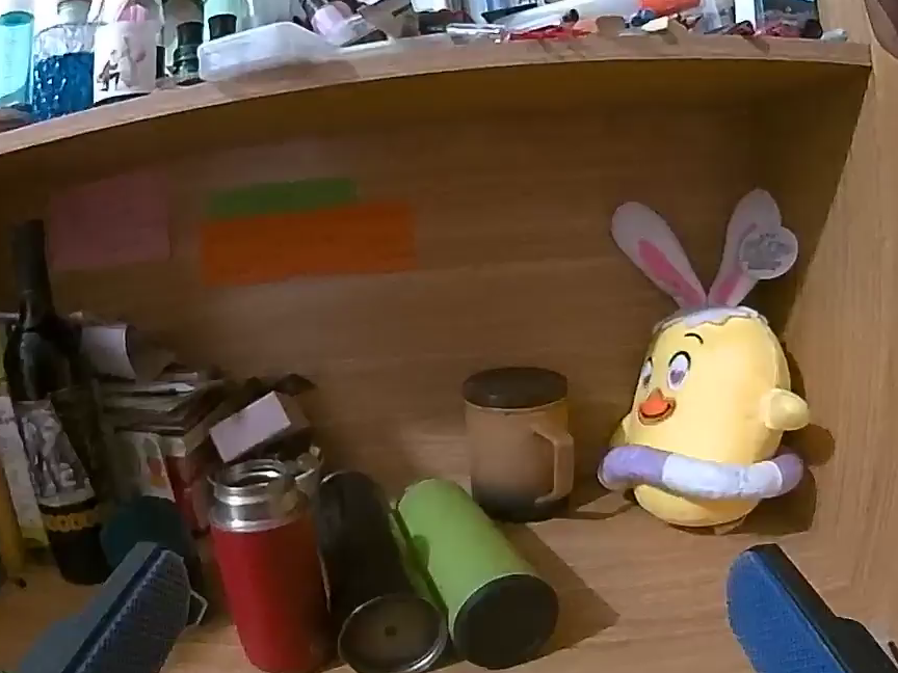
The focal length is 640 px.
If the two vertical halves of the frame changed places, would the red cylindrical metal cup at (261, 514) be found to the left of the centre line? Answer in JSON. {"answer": "no"}
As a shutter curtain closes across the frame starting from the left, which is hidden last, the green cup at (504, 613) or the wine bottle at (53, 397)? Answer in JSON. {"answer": "the green cup"}
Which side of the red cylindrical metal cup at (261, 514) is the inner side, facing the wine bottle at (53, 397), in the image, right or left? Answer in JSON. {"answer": "left"}
